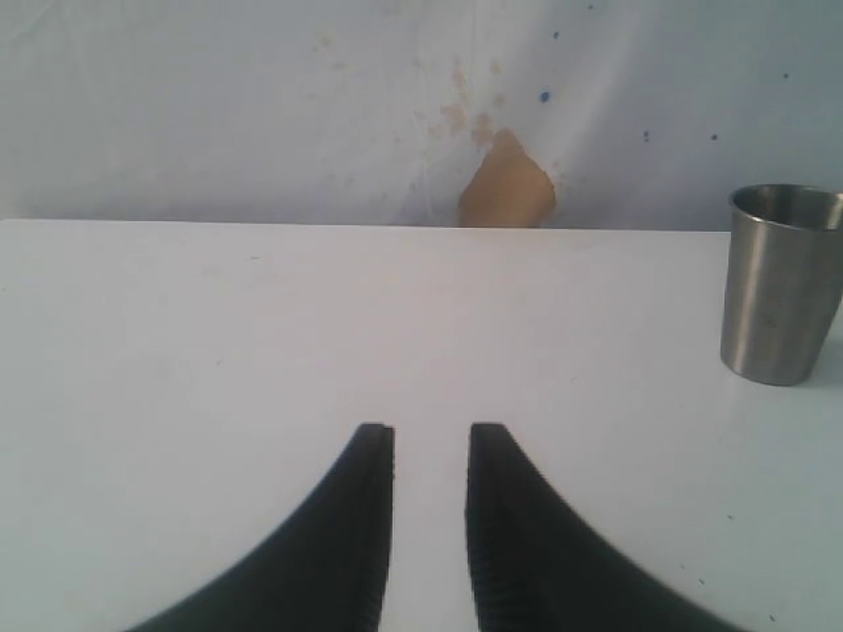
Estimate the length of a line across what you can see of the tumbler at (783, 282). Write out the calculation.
Physical size ≈ 14.0 cm
Edges: (778, 384), (789, 184)
Size in the image = √((789 - 778)² + (384 - 184)²) = 200 px
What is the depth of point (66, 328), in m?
0.54
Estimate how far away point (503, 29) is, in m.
0.65
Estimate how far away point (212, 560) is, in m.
0.33
